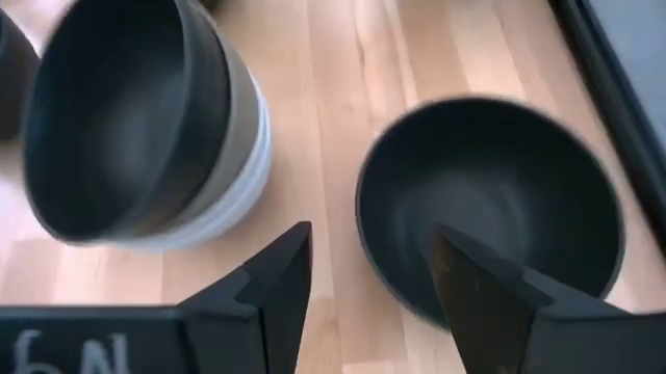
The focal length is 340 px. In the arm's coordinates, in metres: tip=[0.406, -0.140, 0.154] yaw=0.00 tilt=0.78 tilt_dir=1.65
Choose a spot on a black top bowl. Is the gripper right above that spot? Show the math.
Black top bowl: pixel (128, 109)
Spot straight below the gripper: (362, 295)
Offset right in the picture ≈ -0.158 m
Offset up in the picture ≈ 0.113 m
Picture right, in the arm's axes = (cos(yaw), sin(yaw)) = (cos(0.00), sin(0.00)) = (1.000, 0.000)
Picture up, in the arm's axes = (-sin(yaw), cos(yaw)) = (0.000, 1.000)
Move = offset right × picture right + offset up × picture up = -0.158 × (1.000, 0.000) + 0.113 × (0.000, 1.000) = (-0.158, 0.113) m
Target = tip + move = (0.406, -0.140) + (-0.158, 0.113) = (0.248, -0.027) m
Length of the move = √((-0.158)² + 0.113²) = 0.194 m
Lined up (within 0.02 m)? 0.194 ≥ 0.02, so no
